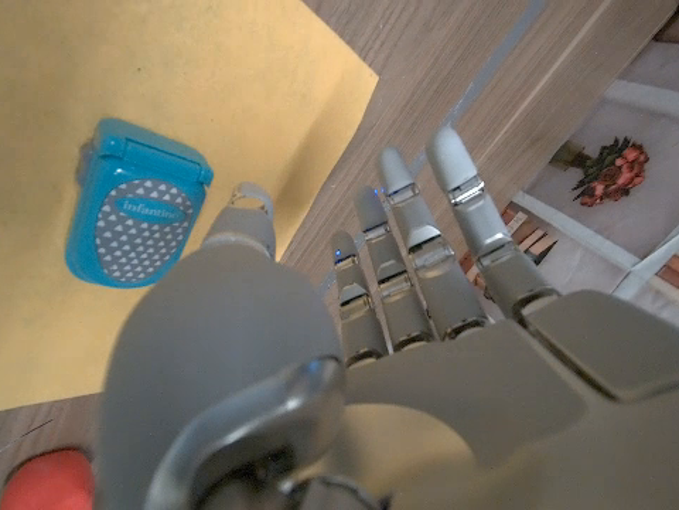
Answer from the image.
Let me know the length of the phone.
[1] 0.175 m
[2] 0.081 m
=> [2]
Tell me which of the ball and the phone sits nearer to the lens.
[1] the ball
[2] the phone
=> [2]
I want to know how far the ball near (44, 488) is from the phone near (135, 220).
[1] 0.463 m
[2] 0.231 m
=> [2]
